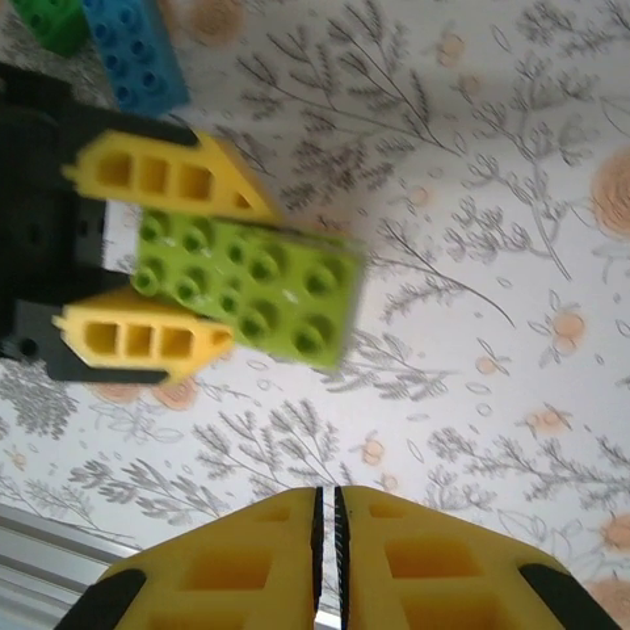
Compared with the green toy block @ (282,288), does the blue brick @ (130,33) need the focus ring turned more toward minimum focus?
No.
If the camera may only move in a straight line, which of the green toy block @ (282,288) or the blue brick @ (130,33) is the shorter trip to bump?
The green toy block.
After rotating the image 360 degrees, does the blue brick @ (130,33) appear to the left of the green toy block @ (282,288)?
Yes.
A crop window is centered on the blue brick @ (130,33). To re-center it on the green toy block @ (282,288), which way should it slide, left or right?
Right.
